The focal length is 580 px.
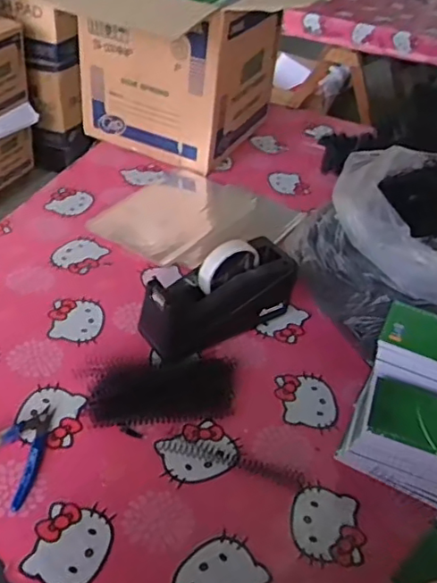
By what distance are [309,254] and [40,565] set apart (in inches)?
20.01

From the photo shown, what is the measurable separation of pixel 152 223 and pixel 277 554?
79.0 cm

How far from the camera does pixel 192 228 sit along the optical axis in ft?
3.987

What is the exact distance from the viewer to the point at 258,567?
0.553 metres

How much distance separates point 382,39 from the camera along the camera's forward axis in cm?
210.8

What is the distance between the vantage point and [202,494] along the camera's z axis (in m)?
0.603

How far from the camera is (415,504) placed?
2.074 feet

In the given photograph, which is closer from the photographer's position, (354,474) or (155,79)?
(354,474)

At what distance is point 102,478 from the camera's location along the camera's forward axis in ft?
1.985

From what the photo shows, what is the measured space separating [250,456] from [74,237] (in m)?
0.465

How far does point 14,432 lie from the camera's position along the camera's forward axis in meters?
0.626

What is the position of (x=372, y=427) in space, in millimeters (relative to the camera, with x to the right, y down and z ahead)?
(159, 140, 601)

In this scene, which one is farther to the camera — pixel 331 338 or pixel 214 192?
pixel 214 192

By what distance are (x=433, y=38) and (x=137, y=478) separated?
6.737ft

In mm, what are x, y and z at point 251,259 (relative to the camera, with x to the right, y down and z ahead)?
(43, -42, 764)

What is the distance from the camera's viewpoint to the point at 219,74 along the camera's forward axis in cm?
99.6

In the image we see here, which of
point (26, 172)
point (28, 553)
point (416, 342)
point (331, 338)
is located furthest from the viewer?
point (26, 172)

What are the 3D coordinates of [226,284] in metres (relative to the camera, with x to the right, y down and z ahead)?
(0.010, -0.009, 0.746)

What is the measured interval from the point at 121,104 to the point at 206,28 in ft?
0.791

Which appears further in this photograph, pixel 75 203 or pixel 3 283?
pixel 75 203

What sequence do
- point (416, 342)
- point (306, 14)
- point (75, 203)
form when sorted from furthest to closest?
point (306, 14) > point (75, 203) > point (416, 342)

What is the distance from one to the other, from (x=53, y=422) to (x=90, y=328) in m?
0.161

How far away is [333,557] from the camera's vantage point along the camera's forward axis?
0.570m
